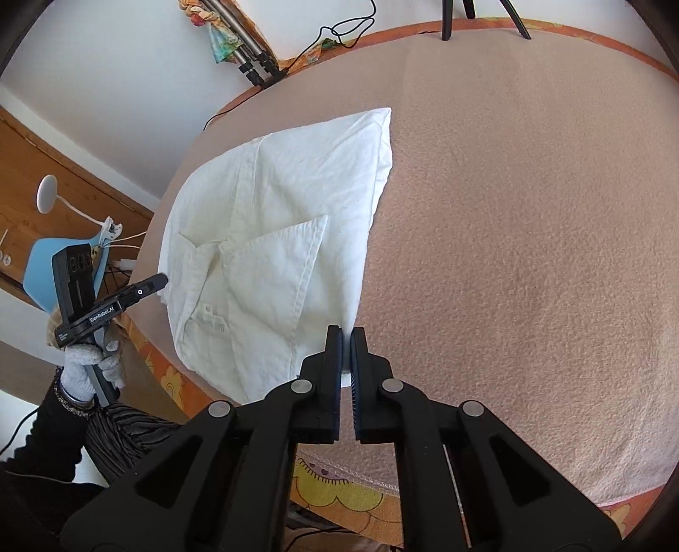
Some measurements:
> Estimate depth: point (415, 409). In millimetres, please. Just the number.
65
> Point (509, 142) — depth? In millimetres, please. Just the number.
144
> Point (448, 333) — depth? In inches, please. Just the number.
5.0
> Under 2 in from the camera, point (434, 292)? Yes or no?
no
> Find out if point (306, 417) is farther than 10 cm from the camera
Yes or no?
no
